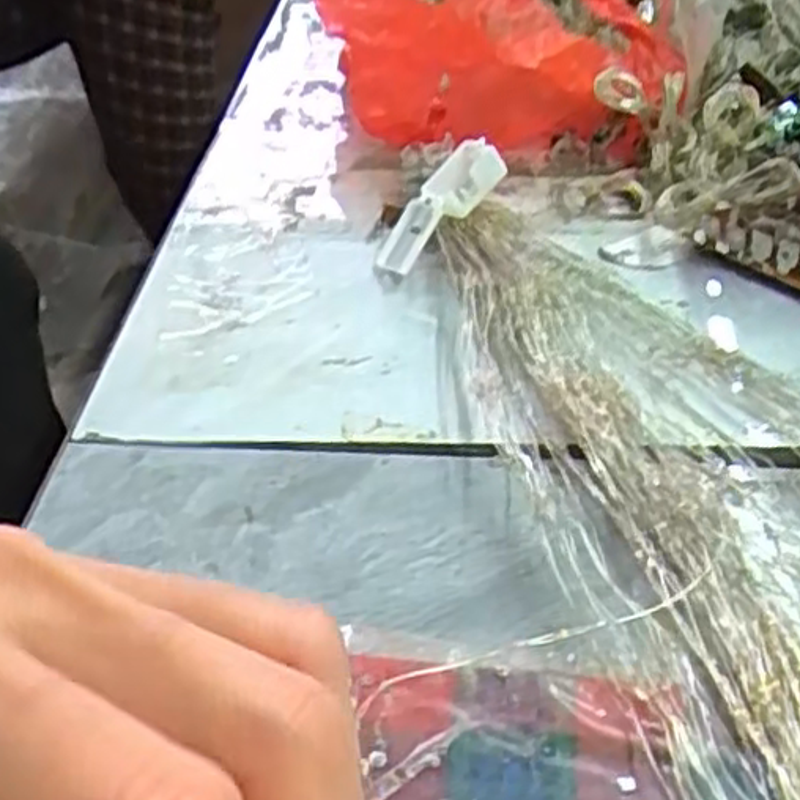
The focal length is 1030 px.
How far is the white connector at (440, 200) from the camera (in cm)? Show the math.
Endpoints: (495, 147), (378, 272)
True size ≈ 6.0 cm
Apparent size = √((495 - 378)² + (272 - 147)²) = 171 px
Depth = focal length · true size / apparent size = 1030 · 6.0 / 171 = 36.1 cm
